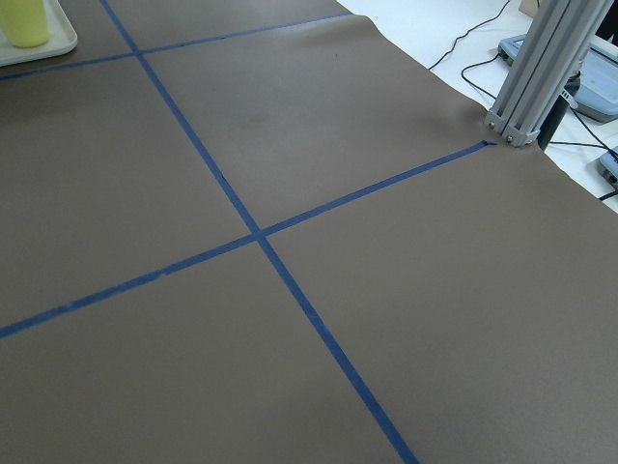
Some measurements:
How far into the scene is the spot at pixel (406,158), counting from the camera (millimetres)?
about 569 mm
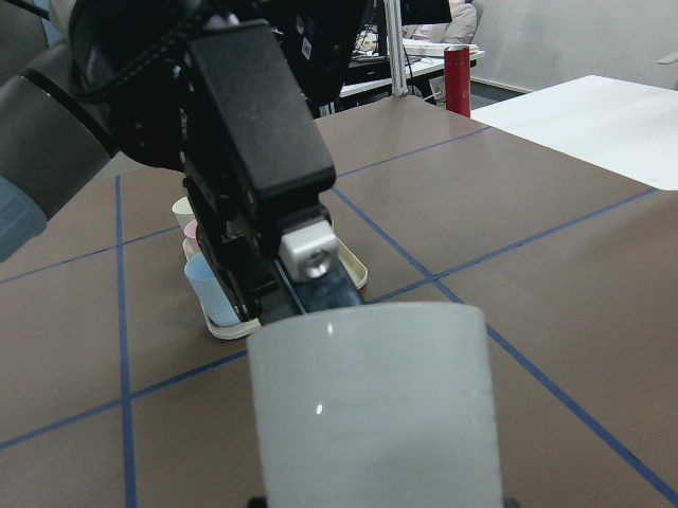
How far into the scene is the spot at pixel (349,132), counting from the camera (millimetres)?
about 1193 mm
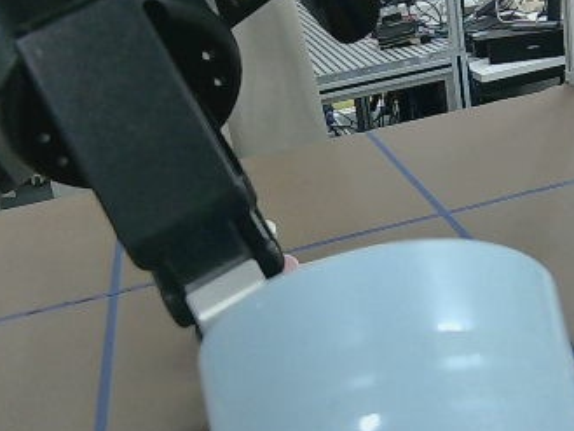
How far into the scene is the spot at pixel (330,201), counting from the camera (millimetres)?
about 1085 mm
